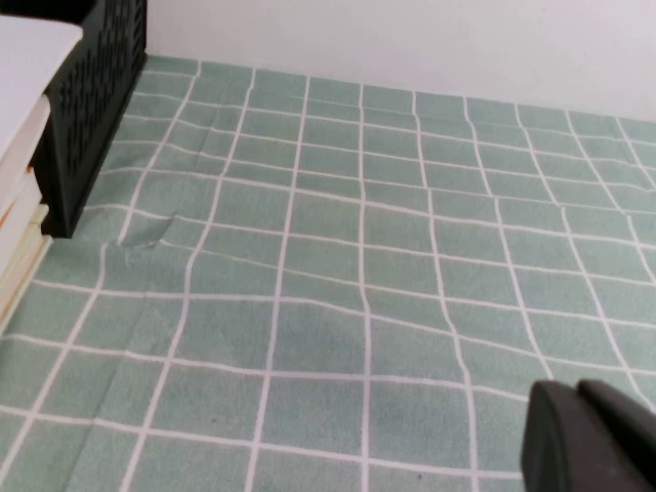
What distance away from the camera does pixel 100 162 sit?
389 millimetres

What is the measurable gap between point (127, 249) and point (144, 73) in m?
0.209

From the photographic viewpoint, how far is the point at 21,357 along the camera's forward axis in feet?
0.920

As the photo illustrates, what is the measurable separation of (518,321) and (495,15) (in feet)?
0.915

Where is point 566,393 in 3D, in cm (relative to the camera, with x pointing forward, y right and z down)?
(10.6, 4.2, 2.4)

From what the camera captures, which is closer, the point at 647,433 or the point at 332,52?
the point at 647,433

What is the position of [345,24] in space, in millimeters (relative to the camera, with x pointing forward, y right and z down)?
(506, 21, -187)

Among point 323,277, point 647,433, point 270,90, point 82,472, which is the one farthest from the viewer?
point 270,90

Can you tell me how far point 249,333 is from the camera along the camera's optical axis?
311 mm

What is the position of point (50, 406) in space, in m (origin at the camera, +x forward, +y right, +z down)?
(0.266, -0.114, 0.065)

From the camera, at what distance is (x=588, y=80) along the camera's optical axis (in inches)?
21.29

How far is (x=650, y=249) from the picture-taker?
419mm

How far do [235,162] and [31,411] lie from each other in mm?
213

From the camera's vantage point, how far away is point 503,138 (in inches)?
19.79

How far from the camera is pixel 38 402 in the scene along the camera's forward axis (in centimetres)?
26.6

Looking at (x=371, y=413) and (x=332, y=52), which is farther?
(x=332, y=52)

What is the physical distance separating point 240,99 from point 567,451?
435 millimetres

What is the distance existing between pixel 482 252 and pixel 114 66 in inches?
10.41

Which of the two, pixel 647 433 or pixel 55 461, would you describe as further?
pixel 55 461

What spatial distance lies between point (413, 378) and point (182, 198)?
0.587 feet

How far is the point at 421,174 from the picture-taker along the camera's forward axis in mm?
447

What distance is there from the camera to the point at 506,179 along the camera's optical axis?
45.9 cm

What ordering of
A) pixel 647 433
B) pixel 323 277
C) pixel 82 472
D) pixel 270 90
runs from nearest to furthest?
pixel 647 433, pixel 82 472, pixel 323 277, pixel 270 90
